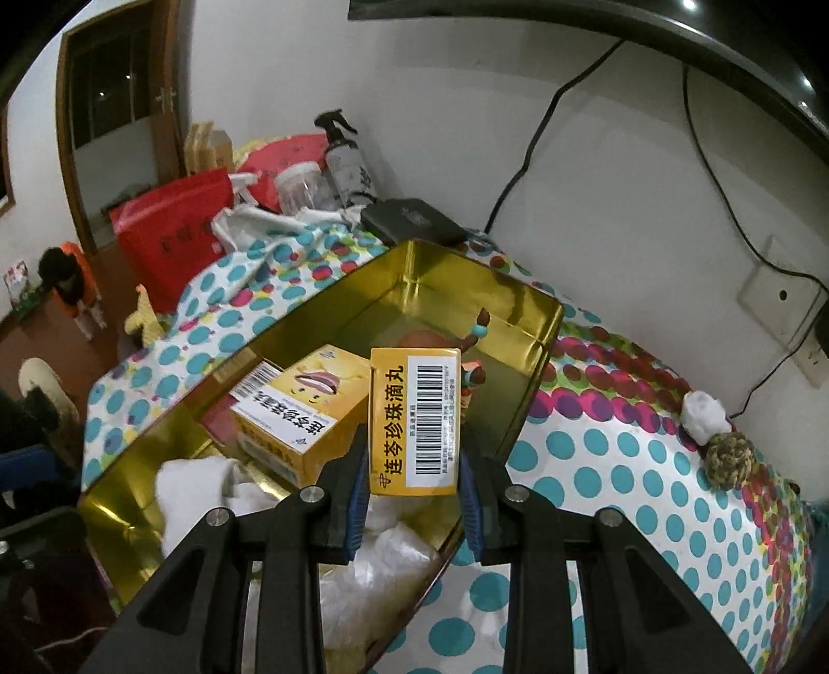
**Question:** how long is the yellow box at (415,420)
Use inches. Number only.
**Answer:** 2.0

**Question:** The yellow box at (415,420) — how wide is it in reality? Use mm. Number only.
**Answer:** 31

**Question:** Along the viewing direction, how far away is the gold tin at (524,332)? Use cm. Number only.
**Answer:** 27.7

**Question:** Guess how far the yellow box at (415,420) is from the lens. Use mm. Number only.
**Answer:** 105

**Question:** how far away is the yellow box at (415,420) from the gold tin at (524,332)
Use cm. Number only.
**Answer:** 20.3

